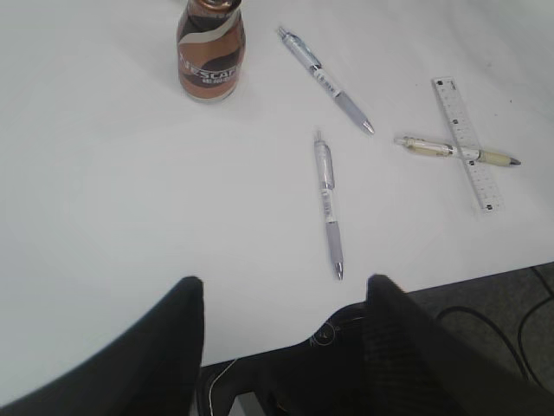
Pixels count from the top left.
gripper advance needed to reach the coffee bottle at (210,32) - 23.6 centimeters
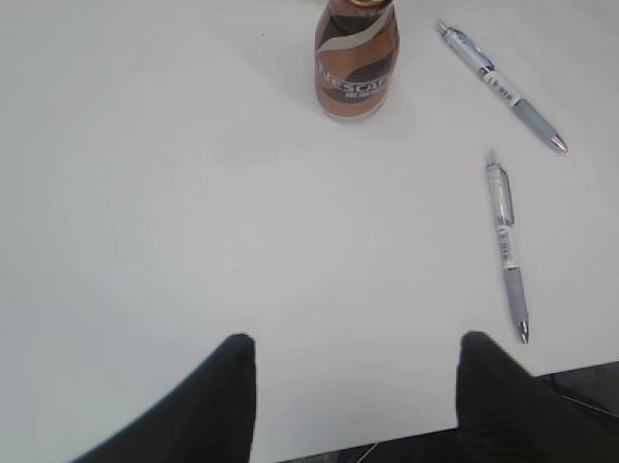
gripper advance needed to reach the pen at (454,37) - 37.0 centimeters
